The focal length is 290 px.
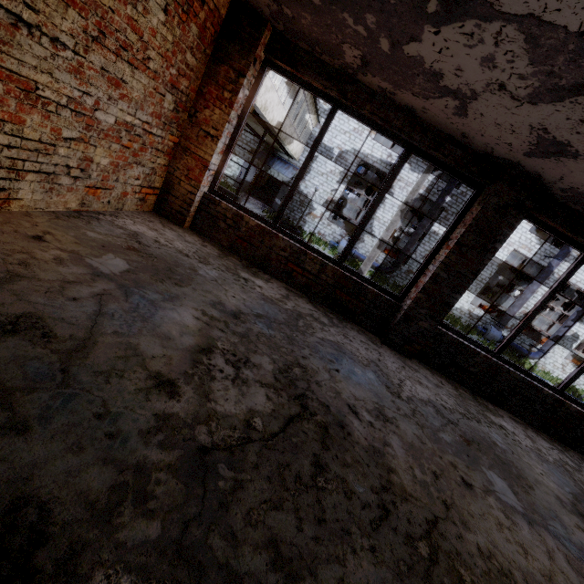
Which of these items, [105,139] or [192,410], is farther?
[105,139]

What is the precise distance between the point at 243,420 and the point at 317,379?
112cm

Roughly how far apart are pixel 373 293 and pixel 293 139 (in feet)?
53.0

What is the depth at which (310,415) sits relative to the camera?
7.91 ft

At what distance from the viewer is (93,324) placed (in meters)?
2.07

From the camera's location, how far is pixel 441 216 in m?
22.4

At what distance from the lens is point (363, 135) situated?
71.0 ft

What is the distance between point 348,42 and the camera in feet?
11.3

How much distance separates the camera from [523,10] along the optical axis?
6.42 feet

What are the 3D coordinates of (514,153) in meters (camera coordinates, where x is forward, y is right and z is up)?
(3.75, 2.85, 1.78)

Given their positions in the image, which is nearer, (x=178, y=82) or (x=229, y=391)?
(x=229, y=391)

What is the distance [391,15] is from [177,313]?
11.0 ft

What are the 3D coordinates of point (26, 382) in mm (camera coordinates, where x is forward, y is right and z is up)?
(1499, -1361, -466)

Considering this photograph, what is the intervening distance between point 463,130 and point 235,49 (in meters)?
3.36

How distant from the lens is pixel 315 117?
20.3m

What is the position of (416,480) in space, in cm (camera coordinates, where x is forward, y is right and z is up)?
(238, 101, -154)

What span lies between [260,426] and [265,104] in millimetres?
12547

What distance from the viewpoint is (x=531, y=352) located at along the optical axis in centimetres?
2322

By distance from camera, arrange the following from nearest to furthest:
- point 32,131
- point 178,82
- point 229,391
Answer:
1. point 229,391
2. point 32,131
3. point 178,82

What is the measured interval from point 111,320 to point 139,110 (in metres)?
2.83

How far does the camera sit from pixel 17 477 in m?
1.17

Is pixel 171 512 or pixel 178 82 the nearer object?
pixel 171 512

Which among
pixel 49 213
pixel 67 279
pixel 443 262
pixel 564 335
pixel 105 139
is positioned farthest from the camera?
pixel 564 335
